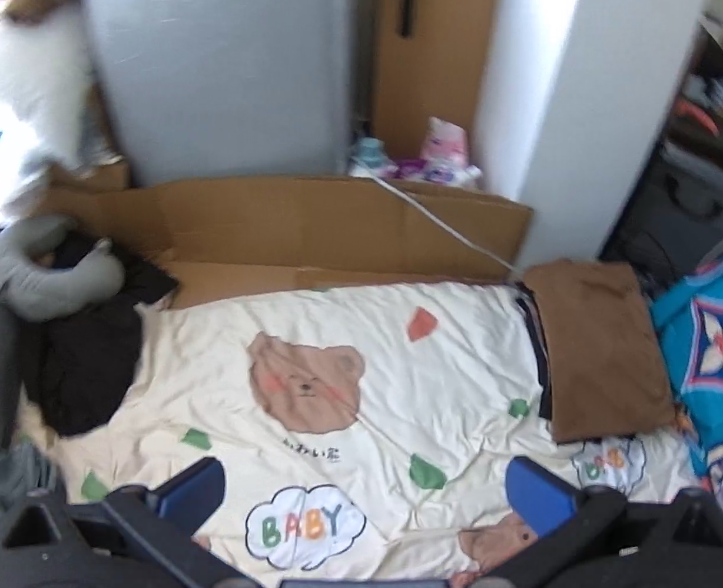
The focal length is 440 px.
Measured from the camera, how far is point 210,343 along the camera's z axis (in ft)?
2.49

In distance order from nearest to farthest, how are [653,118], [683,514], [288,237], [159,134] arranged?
[683,514], [653,118], [159,134], [288,237]

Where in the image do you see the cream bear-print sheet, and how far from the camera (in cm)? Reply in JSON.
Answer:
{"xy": [369, 320], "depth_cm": 81.0}

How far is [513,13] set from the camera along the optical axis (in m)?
0.70

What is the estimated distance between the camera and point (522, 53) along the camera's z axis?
2.257ft

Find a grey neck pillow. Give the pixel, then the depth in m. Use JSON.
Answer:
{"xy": [51, 279], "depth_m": 0.617}

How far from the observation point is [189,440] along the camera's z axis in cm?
64.0

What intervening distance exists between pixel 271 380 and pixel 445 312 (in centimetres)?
35.9

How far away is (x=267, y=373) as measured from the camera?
72.5cm

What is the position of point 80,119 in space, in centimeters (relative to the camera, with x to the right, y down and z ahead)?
(-50.4, -33.9, 61.7)

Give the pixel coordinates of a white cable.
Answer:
[457, 234]

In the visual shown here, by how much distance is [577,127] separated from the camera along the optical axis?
0.64m

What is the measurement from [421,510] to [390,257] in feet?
1.62

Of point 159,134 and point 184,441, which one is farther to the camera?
point 159,134

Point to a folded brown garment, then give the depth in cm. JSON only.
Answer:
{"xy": [599, 350], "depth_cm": 66.9}

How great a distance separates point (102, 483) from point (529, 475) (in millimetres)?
688

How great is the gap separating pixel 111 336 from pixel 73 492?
0.28 m

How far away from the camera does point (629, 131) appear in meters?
0.62

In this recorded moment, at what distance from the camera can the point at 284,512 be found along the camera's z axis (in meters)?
0.57

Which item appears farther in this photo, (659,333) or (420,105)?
(420,105)

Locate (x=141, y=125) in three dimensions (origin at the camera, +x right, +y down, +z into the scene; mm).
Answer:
(-412, -336, 701)
